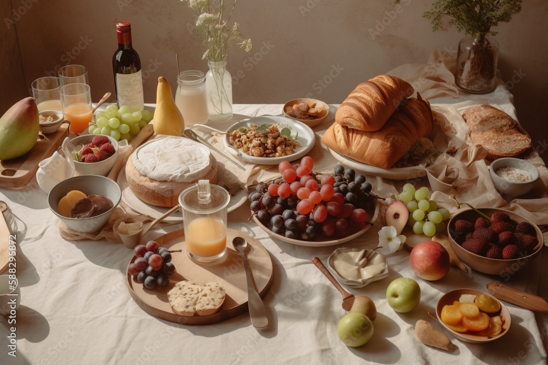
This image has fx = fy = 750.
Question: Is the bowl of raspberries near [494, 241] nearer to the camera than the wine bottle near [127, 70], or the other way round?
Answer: the bowl of raspberries

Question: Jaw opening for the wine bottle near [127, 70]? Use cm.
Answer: around 7.3 cm

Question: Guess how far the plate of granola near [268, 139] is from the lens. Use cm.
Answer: around 203.8 cm

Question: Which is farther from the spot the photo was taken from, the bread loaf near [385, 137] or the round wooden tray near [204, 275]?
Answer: the bread loaf

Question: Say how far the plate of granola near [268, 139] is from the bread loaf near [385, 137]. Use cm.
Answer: around 32.0 cm

